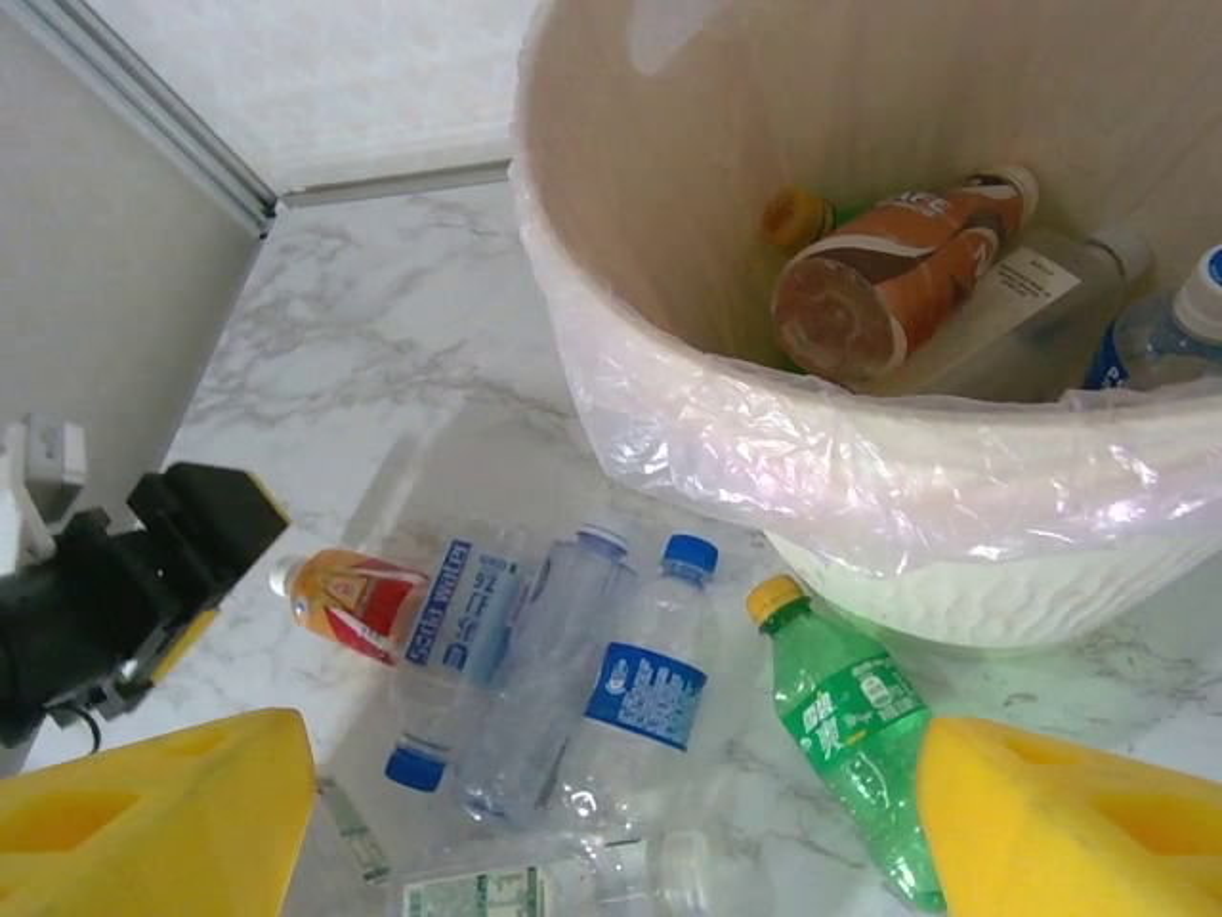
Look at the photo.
depth from camera, the bin near 969,524 vs the orange-brown bottle near 867,295: closer
For the bin near 969,524 versus the green bottle near 850,711 in the camera frame, the vertical direction is up.
toward the green bottle near 850,711, the camera-relative depth direction for the bin near 969,524: farther
In image terms, the vertical direction the orange-brown bottle near 867,295 must move to reach the green bottle near 850,711 is down.
